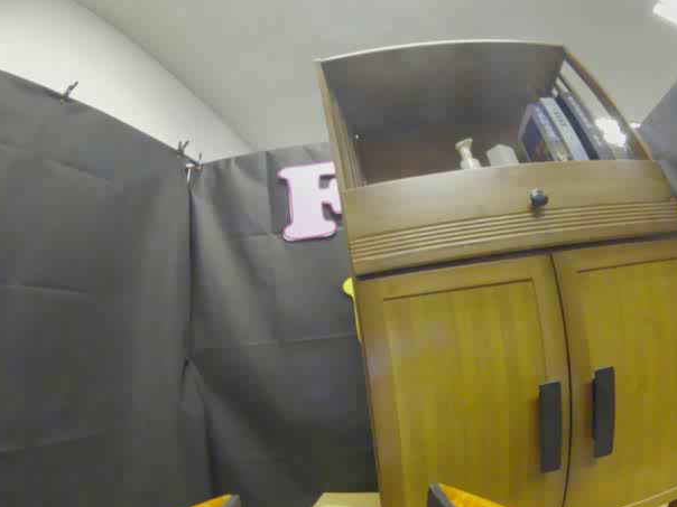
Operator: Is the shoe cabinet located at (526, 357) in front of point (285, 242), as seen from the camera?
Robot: Yes.
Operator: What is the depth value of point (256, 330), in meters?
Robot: About 1.071 m from the camera.
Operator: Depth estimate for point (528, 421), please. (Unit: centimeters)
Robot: 35.2 cm, roughly.
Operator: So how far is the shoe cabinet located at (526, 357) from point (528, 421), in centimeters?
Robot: Roughly 9.2 cm.
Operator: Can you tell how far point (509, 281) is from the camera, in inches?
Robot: It's roughly 16.5 in from the lens.
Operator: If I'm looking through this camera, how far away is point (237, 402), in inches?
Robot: It's roughly 39.8 in from the lens.
